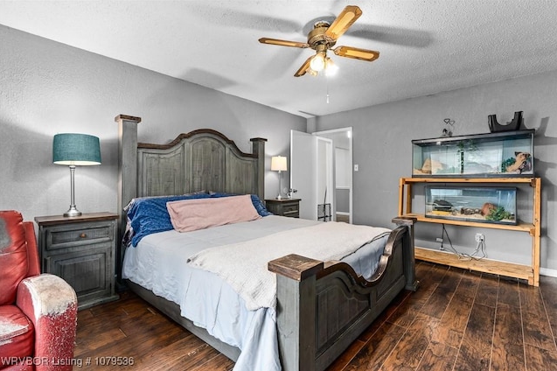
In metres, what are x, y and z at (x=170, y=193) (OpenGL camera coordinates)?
(-1.28, -0.10, -3.10)

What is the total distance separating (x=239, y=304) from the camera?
4.66 feet

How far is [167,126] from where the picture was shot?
326cm

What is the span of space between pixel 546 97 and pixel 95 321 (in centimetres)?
519

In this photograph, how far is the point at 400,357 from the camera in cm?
167

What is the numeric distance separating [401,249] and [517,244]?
1.96 metres

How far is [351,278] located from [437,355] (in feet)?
2.38

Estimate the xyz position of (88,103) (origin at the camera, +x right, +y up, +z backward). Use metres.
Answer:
(-1.91, 0.82, -2.65)

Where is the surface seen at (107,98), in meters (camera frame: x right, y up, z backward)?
(-1.80, 0.91, -2.77)

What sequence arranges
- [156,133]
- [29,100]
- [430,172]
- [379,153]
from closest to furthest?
[29,100] < [156,133] < [430,172] < [379,153]

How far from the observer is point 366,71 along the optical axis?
3105 millimetres

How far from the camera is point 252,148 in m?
4.22

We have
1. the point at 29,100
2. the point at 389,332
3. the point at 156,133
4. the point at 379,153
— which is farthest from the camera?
the point at 379,153

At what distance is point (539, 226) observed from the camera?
2.97 metres

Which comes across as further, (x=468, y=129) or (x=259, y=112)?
(x=259, y=112)

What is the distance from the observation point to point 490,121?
328cm

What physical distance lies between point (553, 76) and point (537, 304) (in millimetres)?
2607

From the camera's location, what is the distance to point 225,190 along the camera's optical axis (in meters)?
3.64

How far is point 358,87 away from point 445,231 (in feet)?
8.00

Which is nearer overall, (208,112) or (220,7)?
(220,7)

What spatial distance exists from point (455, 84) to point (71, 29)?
434 centimetres

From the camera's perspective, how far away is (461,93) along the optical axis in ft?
12.1

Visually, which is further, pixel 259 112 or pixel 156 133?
pixel 259 112
